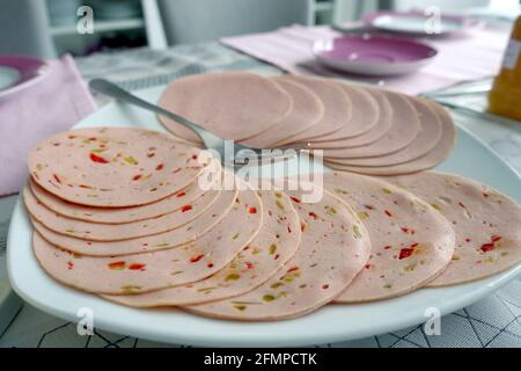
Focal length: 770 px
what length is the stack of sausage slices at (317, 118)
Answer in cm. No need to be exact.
18 cm or so.

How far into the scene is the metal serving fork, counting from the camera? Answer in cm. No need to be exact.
Approximately 44 cm.

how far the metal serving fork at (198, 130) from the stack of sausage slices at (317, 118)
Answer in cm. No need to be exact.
~7 cm

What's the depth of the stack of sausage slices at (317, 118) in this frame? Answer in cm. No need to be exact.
Roughly 45 cm from the viewpoint.

